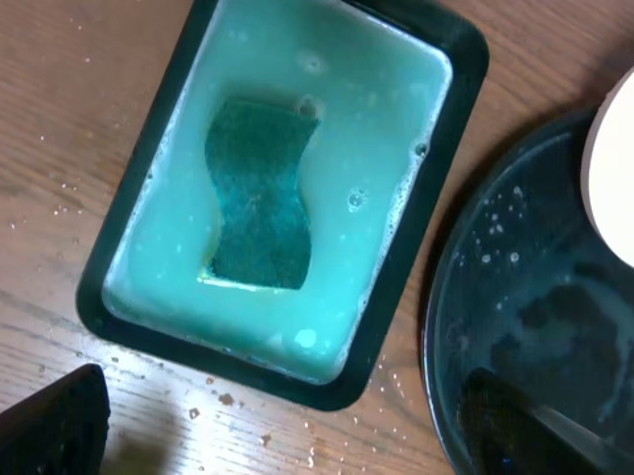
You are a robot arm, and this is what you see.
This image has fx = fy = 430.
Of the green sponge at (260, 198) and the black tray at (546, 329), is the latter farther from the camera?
Yep
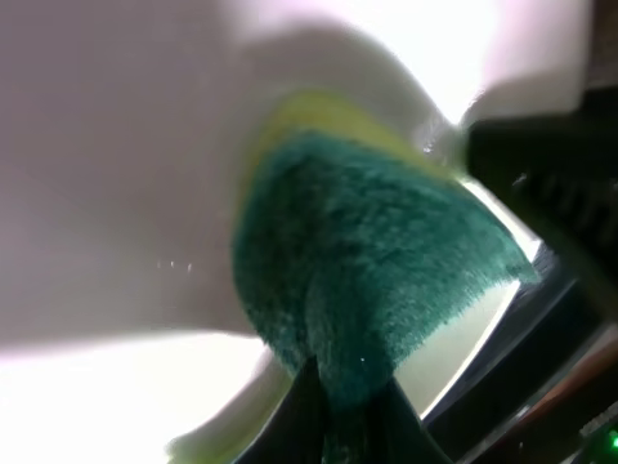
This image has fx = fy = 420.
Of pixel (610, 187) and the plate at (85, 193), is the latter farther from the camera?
Nope
